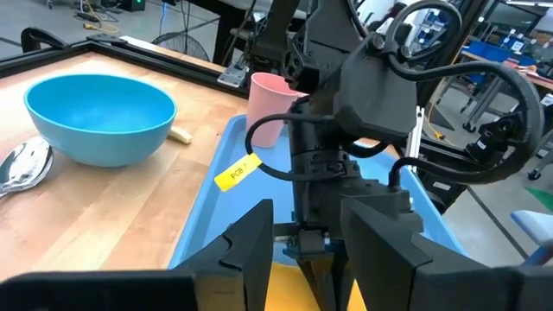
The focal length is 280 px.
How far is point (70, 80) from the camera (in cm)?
34.5
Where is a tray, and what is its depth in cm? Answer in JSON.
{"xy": [219, 207], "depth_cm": 34.3}
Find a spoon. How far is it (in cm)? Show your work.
Pixel: (26, 165)
Edges: (8, 154), (37, 183)
Apparent size = √((37 − 8)² + (183 − 154)²) = 41 px
Physical size ≈ 4.1 cm
Depth = focal length × physical size / apparent size = 280 × 4.1 / 41 = 28.0 cm
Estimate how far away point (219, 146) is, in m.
0.415
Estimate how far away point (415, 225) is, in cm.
20.7
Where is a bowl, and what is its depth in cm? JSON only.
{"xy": [102, 115], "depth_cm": 38.2}
